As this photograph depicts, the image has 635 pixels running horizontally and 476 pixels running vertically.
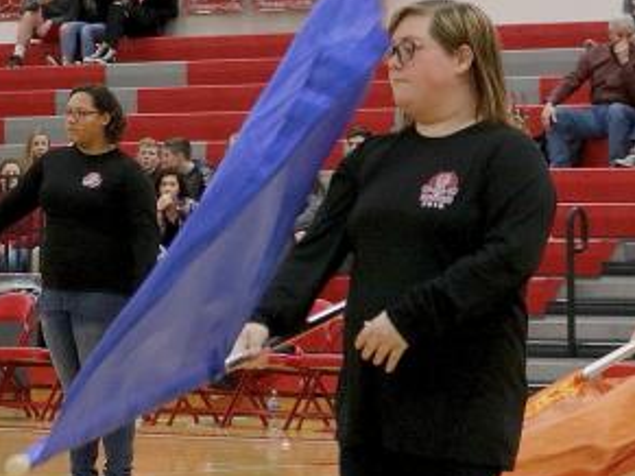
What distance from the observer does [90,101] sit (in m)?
11.5

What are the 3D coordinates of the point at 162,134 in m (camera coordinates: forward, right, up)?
(22.80, -1.32, 0.88)

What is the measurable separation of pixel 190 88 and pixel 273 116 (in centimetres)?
1755

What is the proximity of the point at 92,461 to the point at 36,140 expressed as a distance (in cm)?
857

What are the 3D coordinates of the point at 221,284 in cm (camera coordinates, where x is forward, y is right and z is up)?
(591, -21, -10)

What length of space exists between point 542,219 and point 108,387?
1013 mm

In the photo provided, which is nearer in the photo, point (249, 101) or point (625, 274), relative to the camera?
point (625, 274)

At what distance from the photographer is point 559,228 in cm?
1978

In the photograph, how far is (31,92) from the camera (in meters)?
24.5

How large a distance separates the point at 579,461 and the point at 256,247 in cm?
144

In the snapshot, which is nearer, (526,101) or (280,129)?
(280,129)

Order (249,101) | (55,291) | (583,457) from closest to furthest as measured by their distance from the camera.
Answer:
(583,457), (55,291), (249,101)

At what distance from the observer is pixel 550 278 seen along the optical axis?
19.5 m

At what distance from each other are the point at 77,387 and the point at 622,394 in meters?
1.85

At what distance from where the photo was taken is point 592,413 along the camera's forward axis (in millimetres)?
7090

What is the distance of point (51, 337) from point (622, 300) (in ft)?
26.0

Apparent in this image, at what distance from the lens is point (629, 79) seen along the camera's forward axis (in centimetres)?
2053

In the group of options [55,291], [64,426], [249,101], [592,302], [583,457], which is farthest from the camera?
[249,101]

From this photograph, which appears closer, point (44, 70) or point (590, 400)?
point (590, 400)

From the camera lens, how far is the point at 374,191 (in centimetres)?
594

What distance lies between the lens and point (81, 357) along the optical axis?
11.9m

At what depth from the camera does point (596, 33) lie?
23127mm

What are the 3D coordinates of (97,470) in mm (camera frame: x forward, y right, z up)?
(12285, -1011, -1067)
